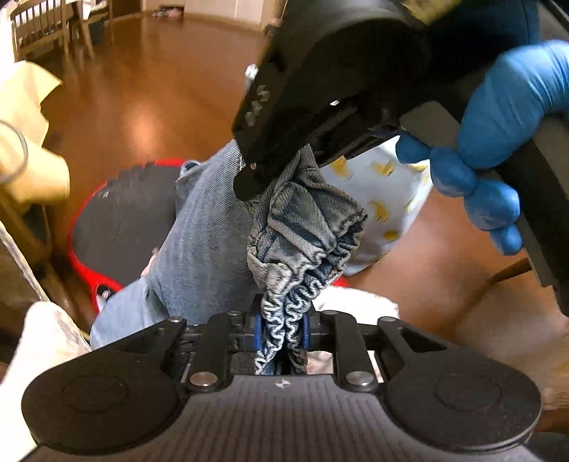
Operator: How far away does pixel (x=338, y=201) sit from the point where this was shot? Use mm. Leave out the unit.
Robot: 113
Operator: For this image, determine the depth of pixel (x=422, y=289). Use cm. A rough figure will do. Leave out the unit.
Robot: 58
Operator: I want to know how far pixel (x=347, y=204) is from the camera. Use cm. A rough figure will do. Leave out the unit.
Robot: 11
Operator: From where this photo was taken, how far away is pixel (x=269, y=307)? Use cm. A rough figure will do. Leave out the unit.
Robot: 11
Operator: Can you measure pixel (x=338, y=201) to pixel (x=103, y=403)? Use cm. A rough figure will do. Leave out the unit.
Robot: 11
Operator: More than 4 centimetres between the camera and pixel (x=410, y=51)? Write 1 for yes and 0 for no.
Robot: 1
